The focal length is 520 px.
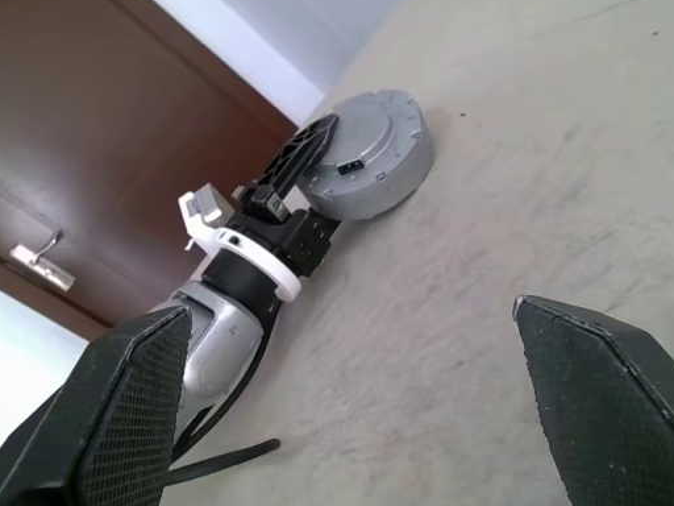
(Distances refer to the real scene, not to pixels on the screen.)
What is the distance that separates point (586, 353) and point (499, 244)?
180 millimetres

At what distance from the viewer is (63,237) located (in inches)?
46.66

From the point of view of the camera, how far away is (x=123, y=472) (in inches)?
2.59

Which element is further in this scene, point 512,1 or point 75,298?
point 75,298

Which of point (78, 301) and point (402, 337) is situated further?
point (78, 301)

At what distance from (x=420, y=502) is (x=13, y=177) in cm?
122.7

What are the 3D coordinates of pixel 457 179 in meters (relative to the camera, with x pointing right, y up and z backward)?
(0.071, 0.043, -0.315)

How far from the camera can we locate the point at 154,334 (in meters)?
0.08

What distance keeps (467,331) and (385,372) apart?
0.05m

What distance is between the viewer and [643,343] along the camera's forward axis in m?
0.07

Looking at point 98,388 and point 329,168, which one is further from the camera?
point 329,168

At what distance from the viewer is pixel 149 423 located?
0.08m

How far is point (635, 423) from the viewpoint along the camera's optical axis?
6.7 cm

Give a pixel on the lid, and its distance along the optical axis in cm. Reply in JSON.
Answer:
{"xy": [370, 153], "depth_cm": 33.2}

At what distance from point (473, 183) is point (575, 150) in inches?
2.45

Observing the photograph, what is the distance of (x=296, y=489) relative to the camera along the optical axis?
263mm

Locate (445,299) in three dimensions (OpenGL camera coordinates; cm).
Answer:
(5.4, -2.3, -26.1)

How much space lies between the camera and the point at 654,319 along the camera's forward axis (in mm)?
167
